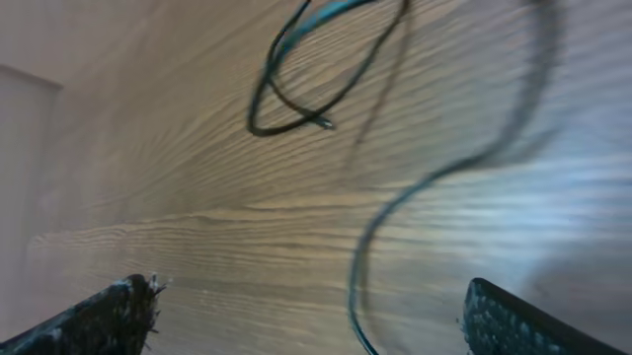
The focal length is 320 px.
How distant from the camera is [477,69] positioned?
0.664 ft

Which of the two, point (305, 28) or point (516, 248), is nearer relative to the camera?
point (516, 248)

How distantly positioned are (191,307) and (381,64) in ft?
0.996

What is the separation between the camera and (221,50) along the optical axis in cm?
38.7

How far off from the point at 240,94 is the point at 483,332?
12.56 inches

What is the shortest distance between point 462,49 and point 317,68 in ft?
0.401

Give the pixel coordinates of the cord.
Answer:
[357,276]

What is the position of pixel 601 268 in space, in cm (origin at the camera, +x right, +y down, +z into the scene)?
(13.8, 4.5, 15.2)

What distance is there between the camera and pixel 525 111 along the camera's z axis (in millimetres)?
182

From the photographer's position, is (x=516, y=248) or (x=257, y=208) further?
(x=257, y=208)

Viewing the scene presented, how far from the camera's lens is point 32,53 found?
0.683 metres

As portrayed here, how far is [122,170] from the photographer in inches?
19.68

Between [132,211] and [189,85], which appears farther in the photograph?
[132,211]

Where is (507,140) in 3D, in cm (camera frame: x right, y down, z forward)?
(11.3, -2.1, 18.5)

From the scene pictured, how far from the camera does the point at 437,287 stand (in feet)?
0.638

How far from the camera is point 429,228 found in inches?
8.03

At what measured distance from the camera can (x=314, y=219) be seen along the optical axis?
0.851 ft

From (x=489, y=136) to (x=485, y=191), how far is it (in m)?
0.034

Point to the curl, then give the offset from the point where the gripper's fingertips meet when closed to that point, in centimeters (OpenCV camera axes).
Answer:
[339, 97], offset (2.2, -10.0, 17.1)
